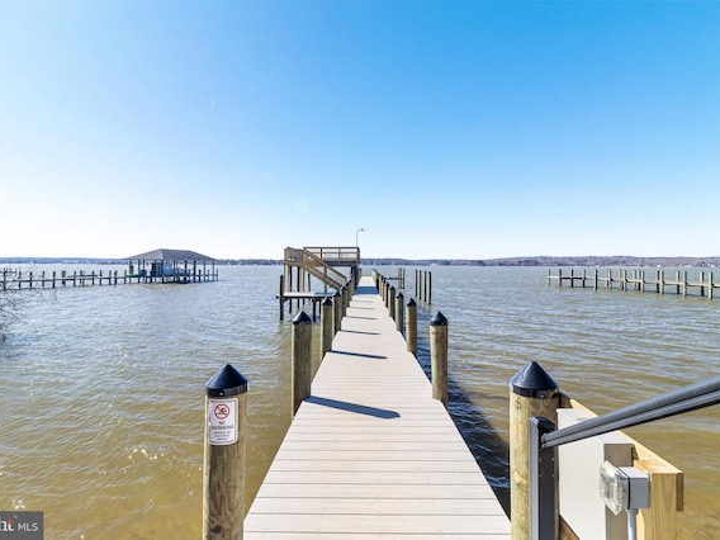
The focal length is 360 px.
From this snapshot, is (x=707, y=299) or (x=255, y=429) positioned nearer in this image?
(x=255, y=429)

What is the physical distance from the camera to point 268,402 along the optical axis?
27.6ft

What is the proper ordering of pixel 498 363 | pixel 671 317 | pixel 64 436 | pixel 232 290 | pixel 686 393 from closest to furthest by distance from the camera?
pixel 686 393
pixel 64 436
pixel 498 363
pixel 671 317
pixel 232 290

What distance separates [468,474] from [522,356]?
9.23 metres

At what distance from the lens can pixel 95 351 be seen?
512 inches

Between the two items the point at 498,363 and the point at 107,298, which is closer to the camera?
the point at 498,363

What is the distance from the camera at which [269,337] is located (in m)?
15.6

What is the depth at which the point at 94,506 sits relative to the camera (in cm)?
491

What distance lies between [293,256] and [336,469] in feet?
57.0

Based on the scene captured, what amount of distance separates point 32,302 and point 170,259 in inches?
798

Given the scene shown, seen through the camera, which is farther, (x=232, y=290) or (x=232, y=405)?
(x=232, y=290)

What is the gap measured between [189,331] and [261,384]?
29.2ft

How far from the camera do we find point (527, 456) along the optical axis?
2.45 meters

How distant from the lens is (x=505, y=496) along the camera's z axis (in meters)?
5.14

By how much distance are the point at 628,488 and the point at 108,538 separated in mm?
5585

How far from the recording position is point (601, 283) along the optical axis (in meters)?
59.3

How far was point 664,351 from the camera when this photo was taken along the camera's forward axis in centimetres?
1237

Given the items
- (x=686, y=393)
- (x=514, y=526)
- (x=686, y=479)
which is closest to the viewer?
(x=686, y=393)

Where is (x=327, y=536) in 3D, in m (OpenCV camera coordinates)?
(-0.26, 2.15, 2.89)

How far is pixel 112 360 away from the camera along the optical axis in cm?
1188

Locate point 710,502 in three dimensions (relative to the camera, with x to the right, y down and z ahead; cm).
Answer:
(480, 319, 490)

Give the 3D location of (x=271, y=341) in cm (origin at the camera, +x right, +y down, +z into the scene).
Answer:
(-365, 299, 1492)

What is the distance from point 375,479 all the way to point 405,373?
11.7ft
